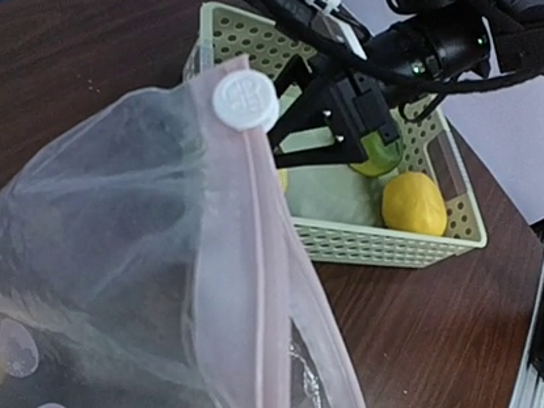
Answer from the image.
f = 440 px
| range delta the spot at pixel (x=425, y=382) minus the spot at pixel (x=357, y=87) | 4.4 inches |
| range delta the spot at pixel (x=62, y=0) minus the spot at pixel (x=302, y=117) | 3.9 inches |
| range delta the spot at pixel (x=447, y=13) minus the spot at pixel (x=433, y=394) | -3.9 inches |
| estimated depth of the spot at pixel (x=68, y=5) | 15.3 inches |
